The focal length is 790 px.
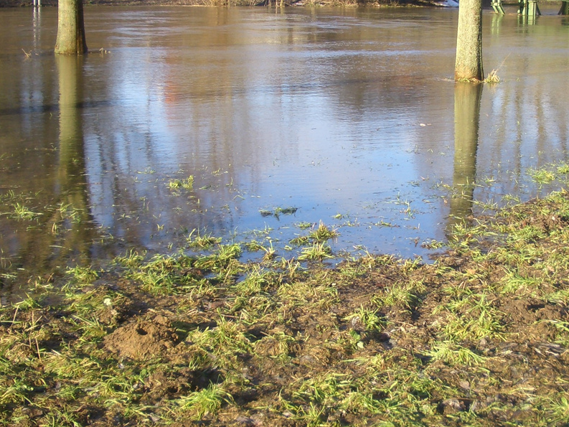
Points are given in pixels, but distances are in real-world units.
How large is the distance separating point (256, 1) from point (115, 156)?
3075 cm

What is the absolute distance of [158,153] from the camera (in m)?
8.35

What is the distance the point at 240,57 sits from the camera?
17.2m

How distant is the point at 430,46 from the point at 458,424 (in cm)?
1779

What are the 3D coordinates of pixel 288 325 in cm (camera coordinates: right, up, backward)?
(3, -59, -425)

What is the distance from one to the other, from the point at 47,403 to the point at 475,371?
75.3 inches

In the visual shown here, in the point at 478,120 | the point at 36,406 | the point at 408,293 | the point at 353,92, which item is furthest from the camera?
the point at 353,92

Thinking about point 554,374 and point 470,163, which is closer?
point 554,374

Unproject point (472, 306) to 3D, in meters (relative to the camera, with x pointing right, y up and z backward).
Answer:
(1.04, -0.52, -4.33)

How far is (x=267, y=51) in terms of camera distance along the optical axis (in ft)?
60.5

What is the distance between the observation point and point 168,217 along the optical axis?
624 centimetres

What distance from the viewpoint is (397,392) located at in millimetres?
3570

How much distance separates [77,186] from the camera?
7.13 m

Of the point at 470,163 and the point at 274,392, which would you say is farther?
the point at 470,163

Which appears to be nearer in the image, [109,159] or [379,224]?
[379,224]

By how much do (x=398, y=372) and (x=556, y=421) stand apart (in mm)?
756

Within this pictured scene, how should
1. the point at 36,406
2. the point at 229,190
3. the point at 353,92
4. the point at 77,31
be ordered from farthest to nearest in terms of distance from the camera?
the point at 77,31 > the point at 353,92 > the point at 229,190 > the point at 36,406

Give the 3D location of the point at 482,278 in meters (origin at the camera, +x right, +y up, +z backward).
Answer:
(1.22, -0.40, -4.78)

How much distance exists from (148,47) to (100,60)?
308 cm

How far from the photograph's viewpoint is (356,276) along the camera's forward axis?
16.1ft

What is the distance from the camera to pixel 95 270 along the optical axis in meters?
5.13

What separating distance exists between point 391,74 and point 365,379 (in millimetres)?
11439

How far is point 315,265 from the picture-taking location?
5155 mm
